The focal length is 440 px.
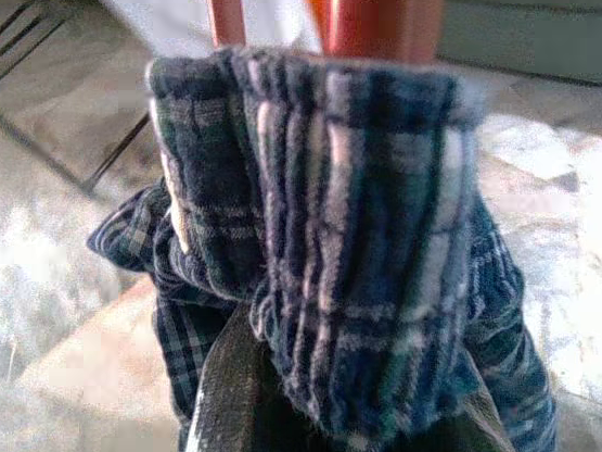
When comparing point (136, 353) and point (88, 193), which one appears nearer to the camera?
point (136, 353)

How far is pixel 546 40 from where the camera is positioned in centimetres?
87.7

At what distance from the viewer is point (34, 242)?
3.472 ft

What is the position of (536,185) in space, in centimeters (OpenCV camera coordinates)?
(47.0, -8.1, 88.6)

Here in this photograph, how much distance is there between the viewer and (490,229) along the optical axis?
0.278 ft

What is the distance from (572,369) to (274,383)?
2.625 feet

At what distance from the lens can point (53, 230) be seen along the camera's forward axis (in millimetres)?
1065

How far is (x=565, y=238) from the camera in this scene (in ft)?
2.686

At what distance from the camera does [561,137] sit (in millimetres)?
933

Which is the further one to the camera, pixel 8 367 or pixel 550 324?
pixel 8 367

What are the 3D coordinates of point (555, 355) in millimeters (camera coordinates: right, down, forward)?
(412, 210, 717)

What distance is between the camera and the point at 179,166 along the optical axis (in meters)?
0.063

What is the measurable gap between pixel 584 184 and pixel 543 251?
178 millimetres

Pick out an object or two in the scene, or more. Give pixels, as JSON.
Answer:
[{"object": "plaid cloth", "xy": [323, 263]}]

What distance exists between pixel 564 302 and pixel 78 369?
0.911 m

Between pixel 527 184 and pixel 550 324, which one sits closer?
pixel 550 324

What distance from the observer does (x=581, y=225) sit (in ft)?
2.709

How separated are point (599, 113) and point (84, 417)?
120.6 cm
